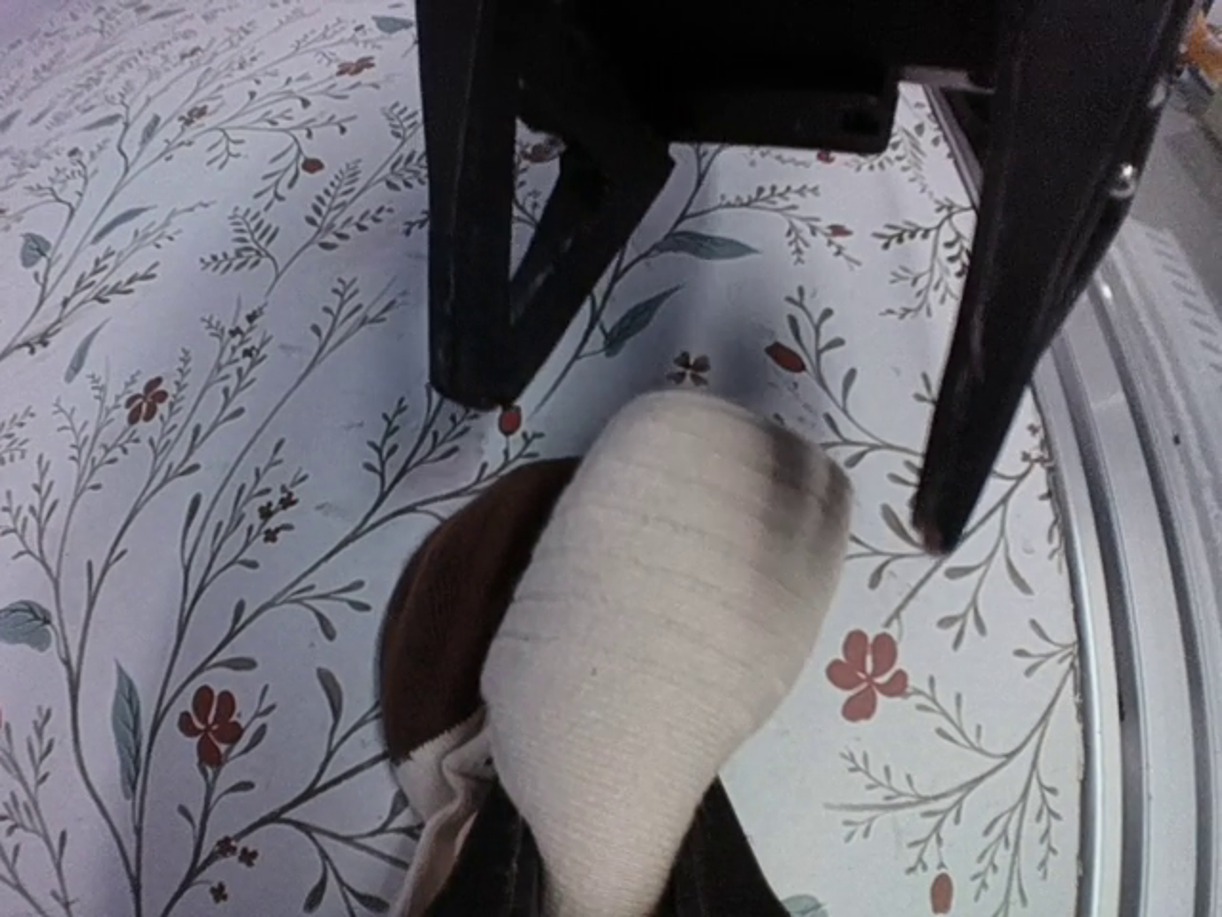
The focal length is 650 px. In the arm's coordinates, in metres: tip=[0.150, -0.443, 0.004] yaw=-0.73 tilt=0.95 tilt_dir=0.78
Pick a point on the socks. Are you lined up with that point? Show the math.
Socks: pixel (659, 612)
Going straight down, the gripper lands at: (607, 779)
Error right in the image ≈ 0.004 m
Error up in the image ≈ 0.020 m
Image right, in the arm's axes = (cos(yaw), sin(yaw)) = (cos(-0.73), sin(-0.73)) = (0.745, -0.667)
Image up, in the arm's axes = (-sin(yaw), cos(yaw)) = (0.667, 0.745)
Move = error right × image right + error up × image up = 0.004 × (0.745, -0.667) + 0.020 × (0.667, 0.745) = (0.016, 0.012) m
New position = tip + move = (0.150, -0.443) + (0.016, 0.012) = (0.166, -0.431) m
Length of the move = √(0.016² + 0.012²) = 0.02000 m
Lined up (within 0.02 m)? 0.02000 ≥ 0.02, so no
